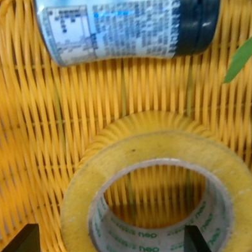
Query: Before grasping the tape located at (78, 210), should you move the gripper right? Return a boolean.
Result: False
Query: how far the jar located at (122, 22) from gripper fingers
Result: About 125 mm.
